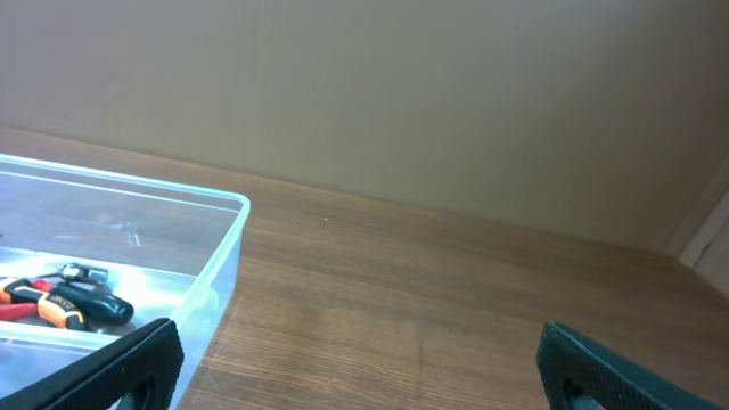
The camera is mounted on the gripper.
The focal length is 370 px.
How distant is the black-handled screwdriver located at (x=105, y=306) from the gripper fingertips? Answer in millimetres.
286 millimeters
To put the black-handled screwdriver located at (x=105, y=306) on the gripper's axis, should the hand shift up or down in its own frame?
down
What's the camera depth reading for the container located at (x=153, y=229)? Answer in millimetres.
346 millimeters
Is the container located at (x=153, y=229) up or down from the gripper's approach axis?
down
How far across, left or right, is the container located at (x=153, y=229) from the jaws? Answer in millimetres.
197 millimeters left
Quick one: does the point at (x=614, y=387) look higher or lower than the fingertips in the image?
lower
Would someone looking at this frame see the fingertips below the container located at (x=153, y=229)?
yes
